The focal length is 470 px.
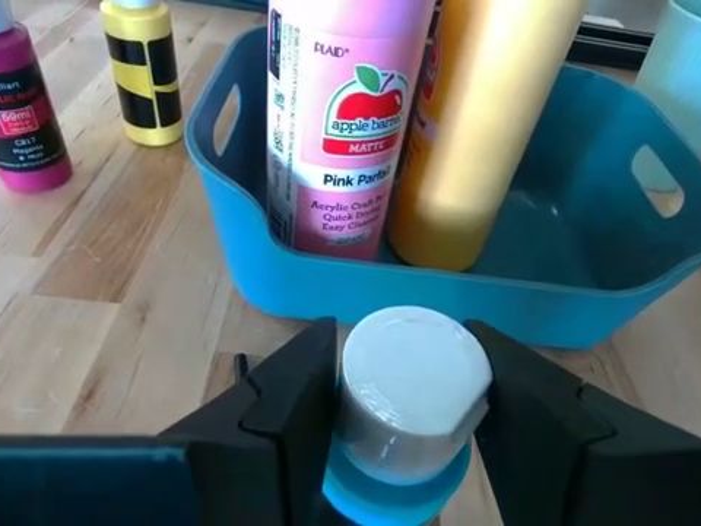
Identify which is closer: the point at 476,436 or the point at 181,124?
the point at 476,436

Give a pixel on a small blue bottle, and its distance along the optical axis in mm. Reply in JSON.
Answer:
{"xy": [409, 402], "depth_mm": 75}

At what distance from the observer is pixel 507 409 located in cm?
7.9

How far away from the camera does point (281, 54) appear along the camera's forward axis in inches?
5.41

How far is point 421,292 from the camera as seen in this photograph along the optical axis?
0.177 metres

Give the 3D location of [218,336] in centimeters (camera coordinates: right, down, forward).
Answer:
(-5.5, 3.1, 19.8)

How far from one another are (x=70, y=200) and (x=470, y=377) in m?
0.238

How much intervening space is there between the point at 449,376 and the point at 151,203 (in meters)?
0.216

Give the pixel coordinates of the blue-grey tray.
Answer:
(618, 285)

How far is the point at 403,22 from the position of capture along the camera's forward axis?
0.130 m

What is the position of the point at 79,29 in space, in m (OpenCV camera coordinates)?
(-0.223, -0.192, 0.390)

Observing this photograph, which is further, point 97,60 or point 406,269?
point 97,60

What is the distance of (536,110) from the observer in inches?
7.10

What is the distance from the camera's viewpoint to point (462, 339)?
0.281 ft

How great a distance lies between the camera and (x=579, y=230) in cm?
26.2

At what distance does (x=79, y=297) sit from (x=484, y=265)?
0.190 meters

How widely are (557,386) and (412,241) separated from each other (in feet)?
0.520

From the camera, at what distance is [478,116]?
17.8 centimetres

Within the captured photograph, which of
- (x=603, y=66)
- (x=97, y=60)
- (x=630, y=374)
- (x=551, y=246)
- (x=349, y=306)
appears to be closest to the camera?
(x=349, y=306)
